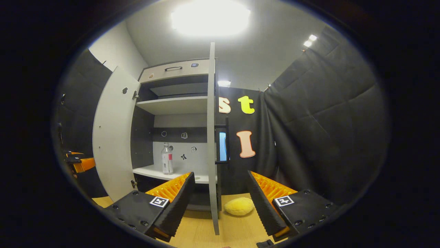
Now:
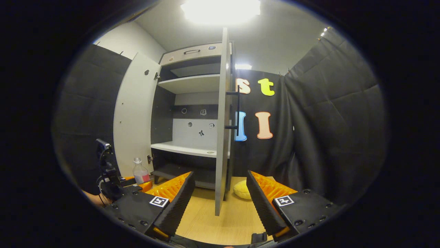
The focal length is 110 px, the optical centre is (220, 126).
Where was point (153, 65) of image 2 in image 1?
[132, 82]
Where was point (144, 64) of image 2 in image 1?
[124, 79]
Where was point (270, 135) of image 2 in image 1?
[252, 153]
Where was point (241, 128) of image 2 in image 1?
[223, 150]
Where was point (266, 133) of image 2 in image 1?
[249, 151]
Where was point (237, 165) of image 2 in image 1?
[224, 185]
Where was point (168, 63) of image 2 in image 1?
[148, 80]
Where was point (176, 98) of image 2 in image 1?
[155, 120]
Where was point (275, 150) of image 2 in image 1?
[258, 167]
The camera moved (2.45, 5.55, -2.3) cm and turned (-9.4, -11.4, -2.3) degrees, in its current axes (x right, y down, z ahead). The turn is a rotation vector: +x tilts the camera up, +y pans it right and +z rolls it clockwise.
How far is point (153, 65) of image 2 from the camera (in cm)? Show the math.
In image 1: (132, 82)
Lens distortion: too large to triangulate
Estimated depth ≈ 55.0 cm
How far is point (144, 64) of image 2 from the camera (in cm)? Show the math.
In image 1: (124, 79)
Lens distortion: too large to triangulate
Estimated depth ≈ 48.3 cm
